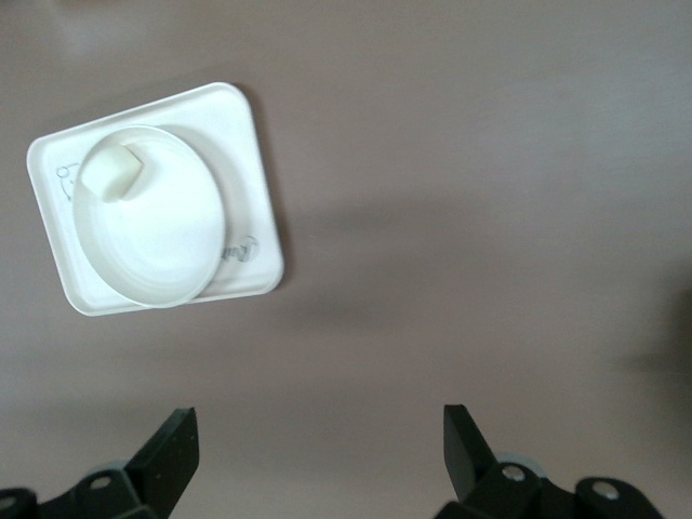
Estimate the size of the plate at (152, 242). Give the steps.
Actual size ≈ 19.3 cm
Edges: (109, 136), (191, 299)
Size in the image = √((191 - 109)² + (299 - 136)²) = 182 px
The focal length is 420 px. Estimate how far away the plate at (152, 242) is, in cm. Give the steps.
Depth = focal length · actual size / size in the image = 420 · 19.3 / 182 = 44.5 cm
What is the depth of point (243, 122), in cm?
41.7
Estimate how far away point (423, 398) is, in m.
0.432
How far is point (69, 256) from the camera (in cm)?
52.3
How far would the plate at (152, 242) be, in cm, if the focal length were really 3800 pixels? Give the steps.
Depth = focal length · actual size / size in the image = 3800 · 19.3 / 182 = 403.0 cm
